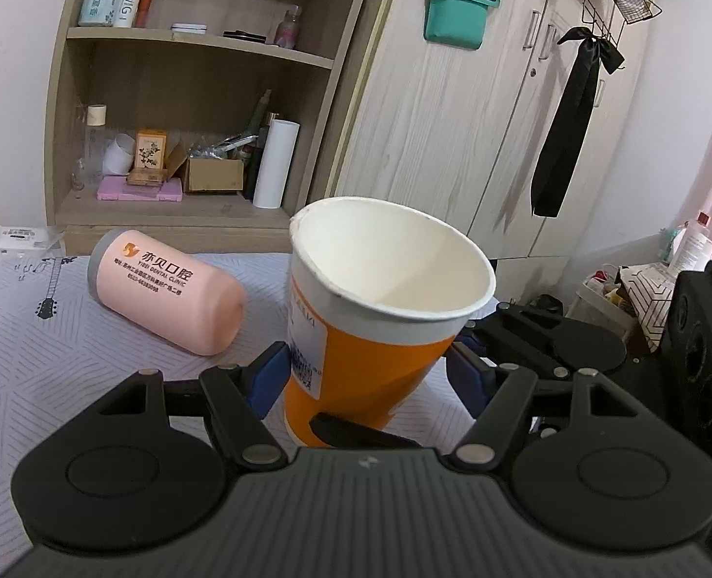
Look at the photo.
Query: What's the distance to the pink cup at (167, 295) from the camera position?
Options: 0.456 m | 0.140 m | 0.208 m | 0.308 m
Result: 0.208 m
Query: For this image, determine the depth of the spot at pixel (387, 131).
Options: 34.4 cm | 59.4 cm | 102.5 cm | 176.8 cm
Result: 59.4 cm
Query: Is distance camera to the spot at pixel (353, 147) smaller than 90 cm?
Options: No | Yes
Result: Yes
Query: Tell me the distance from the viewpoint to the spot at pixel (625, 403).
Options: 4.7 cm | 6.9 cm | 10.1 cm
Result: 6.9 cm
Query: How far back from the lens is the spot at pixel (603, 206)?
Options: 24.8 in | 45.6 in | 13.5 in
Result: 45.6 in
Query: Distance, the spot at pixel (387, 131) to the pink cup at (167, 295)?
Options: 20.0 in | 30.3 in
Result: 20.0 in
